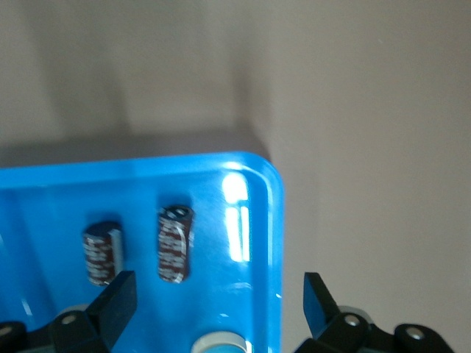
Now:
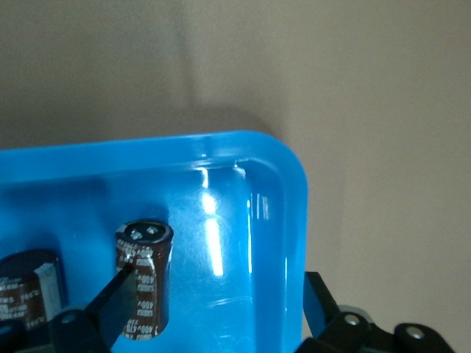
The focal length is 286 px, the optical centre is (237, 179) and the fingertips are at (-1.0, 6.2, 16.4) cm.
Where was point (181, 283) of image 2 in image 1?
[200, 250]
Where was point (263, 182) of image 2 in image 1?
[256, 184]
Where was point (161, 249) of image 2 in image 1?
[187, 225]
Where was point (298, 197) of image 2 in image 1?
[278, 200]
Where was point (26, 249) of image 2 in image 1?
[101, 220]
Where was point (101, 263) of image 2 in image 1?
[148, 232]
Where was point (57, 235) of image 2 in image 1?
[120, 213]
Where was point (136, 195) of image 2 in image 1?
[171, 189]
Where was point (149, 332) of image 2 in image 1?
[179, 278]
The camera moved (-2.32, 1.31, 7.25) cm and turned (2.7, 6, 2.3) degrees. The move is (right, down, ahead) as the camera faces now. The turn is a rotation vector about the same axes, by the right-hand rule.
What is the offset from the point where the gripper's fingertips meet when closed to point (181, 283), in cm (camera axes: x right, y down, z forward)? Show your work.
Match in image 1: (200, 250)
Lens distortion: small
With the camera's turn undone = (200, 250) rotated by (-2.7, -6, -2.3) degrees = (172, 268)
Shift in y = 268 − 283 = -15 px
Pixels from centre = 268 − 179 = 89 px
Depth = (focal length × move down − pixels from centre × move ahead) ÷ shift = (286 × 1.31 − 89 × 7.25) ÷ (-15) = (374.66 − 645.25) ÷ (-15) = -270.59 ÷ (-15) = 18.0 cm
Right of the camera = (x − centre x) × depth ÷ focal length = (181 − 237) × 18.0 ÷ 286 = -3.5 cm
Down from the camera = (y − centre y) × depth ÷ focal length = (283 − 179) × 18.0 ÷ 286 = 6.5 cm
Offset = (right, down, depth) − fingertips = (-3.5, 6.5, 18.0) − (-1.0, 6.2, 16.4) = (-2.5, 0.3, 1.6) cm
Would closing now pinch that exact spot? no
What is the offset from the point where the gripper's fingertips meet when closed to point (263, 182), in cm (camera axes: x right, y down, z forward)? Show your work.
Match in image 1: (256, 184)
Lens distortion: small
With the camera's turn undone = (256, 184) rotated by (-2.7, -6, -2.3) degrees = (226, 197)
Shift in x = 226 − 263 = -37 px
Pixels from centre = 226 − 237 = -11 px
Depth = (focal length × move right − pixels from centre × move ahead) ÷ shift = (286 × (-2.32) − (-11) × 7.25) ÷ (-37) = (-663.52 − (-79.75)) ÷ (-37) = -583.77 ÷ (-37) = 15.8 cm
Right of the camera = (x − centre x) × depth ÷ focal length = (263 − 237) × 15.8 ÷ 286 = 1.4 cm
Down from the camera = (y − centre y) × depth ÷ focal length = (182 − 179) × 15.8 ÷ 286 = 0.2 cm
Offset = (right, down, depth) − fingertips = (1.4, 0.2, 15.8) − (-1.0, 6.2, 16.4) = (2.4, -6.0, -0.6) cm
Would closing now pinch that exact spot? no
